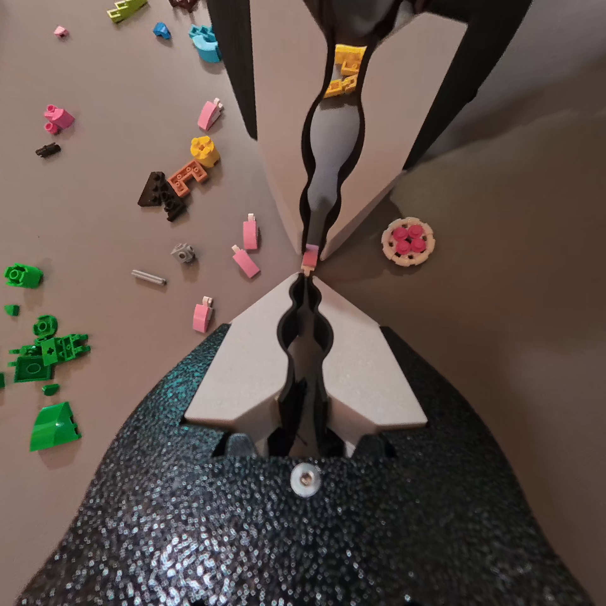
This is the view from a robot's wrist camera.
The distance from the camera to the point at [69, 235] is eighteen centimetres.
In camera coordinates, the orange plate at [188, 177] has a depth of seventeen centimetres.
Measured from the camera, the brown wedge at [160, 193] is seventeen centimetres away.
A string stretched from the brown wedge at [160, 193] to the grey brick at [183, 253] would measure five centimetres.
From the lens, the grey axle at [149, 277] is about sixteen centimetres away.
